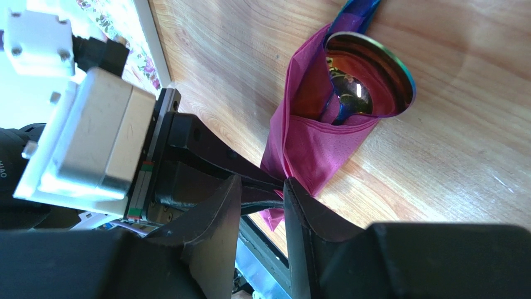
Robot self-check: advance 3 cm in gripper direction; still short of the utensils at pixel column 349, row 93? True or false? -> False.
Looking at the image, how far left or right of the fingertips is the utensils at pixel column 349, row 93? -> Right: 4 cm.
